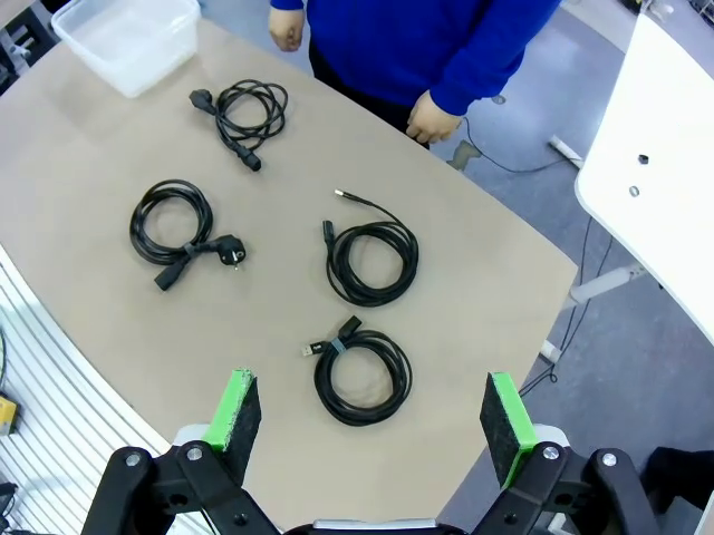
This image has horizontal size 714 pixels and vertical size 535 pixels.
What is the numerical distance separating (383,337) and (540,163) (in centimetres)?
168.3

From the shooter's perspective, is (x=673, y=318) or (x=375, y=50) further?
(x=673, y=318)

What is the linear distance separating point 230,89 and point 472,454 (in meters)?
0.706

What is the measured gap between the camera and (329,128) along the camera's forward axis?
0.643m

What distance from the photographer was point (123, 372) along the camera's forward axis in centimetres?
49.0

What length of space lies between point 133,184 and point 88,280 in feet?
0.557

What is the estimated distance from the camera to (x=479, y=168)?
5.766 feet

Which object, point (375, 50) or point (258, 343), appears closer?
point (258, 343)

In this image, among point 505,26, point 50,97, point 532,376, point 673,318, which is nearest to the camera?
point 505,26

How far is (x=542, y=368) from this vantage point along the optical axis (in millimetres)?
1511

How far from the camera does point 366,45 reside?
0.663 m

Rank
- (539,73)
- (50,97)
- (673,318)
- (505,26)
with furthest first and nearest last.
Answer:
1. (539,73)
2. (673,318)
3. (50,97)
4. (505,26)

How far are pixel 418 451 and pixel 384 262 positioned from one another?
275 millimetres

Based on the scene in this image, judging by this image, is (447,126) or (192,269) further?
(447,126)

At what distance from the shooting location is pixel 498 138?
5.991 ft

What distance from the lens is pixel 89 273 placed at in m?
0.521

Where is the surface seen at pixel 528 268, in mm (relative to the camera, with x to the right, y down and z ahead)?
(277, -16, 617)

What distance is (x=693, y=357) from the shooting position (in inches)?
63.91

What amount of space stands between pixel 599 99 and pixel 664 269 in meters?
1.961

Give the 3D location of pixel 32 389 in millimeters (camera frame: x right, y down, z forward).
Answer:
(-633, 218, 578)

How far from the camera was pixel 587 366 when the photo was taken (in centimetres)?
153.9

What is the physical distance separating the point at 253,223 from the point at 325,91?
28.2 cm

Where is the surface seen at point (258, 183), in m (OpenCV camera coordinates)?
(-0.153, -0.145, 0.598)
